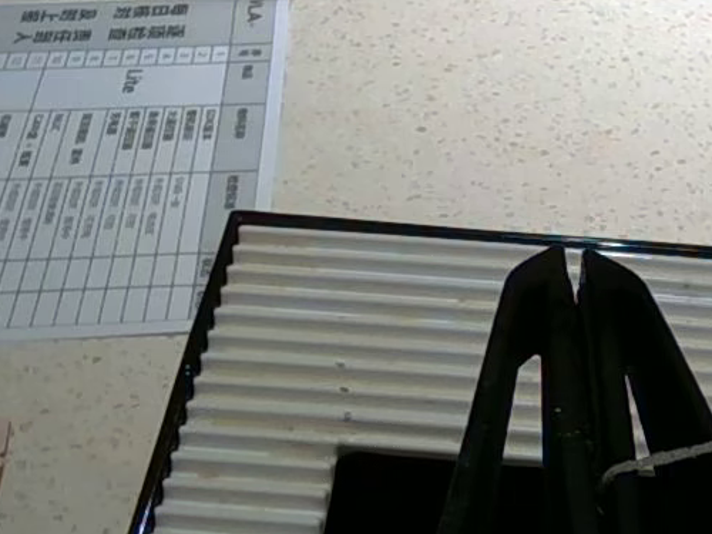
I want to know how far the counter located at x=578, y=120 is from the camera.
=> Roughly 0.425 meters
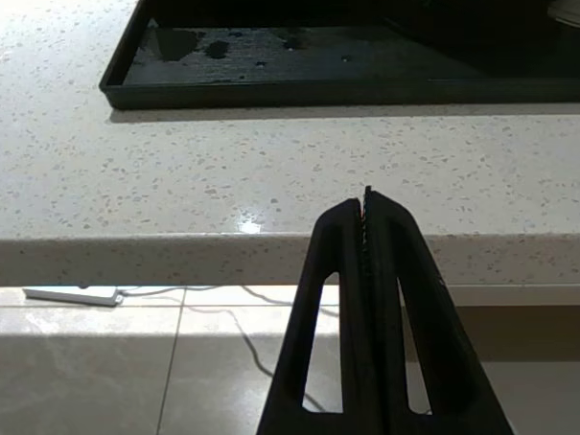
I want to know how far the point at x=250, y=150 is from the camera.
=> Roughly 0.346 meters
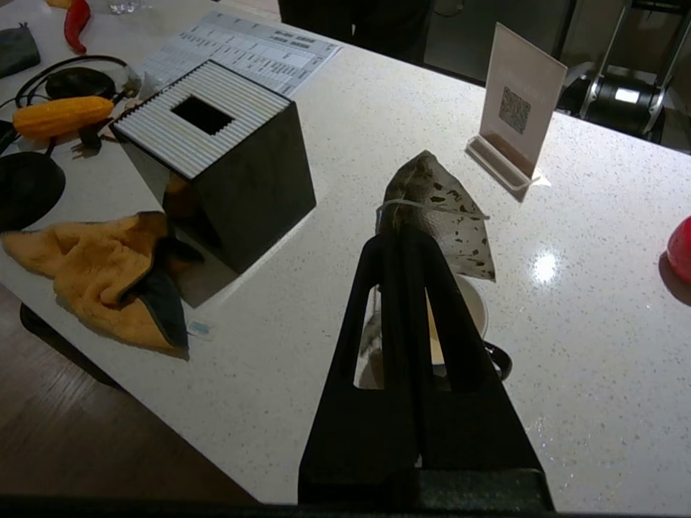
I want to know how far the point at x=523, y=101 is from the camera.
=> Roughly 0.505 meters
